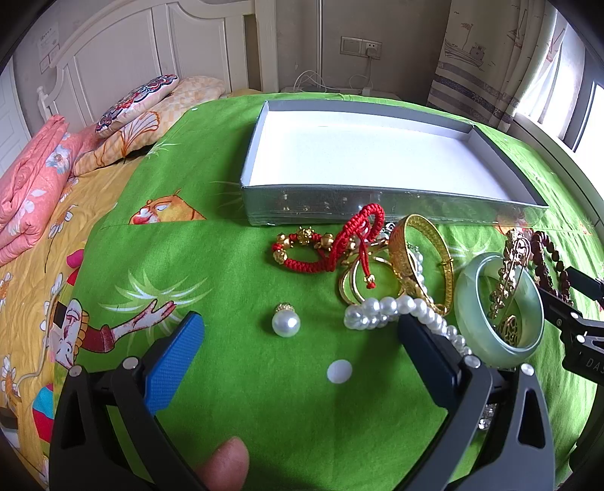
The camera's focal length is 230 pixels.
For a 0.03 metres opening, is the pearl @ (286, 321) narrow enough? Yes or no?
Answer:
yes
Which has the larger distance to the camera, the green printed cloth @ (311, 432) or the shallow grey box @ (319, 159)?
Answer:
the shallow grey box
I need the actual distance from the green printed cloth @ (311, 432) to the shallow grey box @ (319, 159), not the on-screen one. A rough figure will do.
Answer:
approximately 0.20 metres
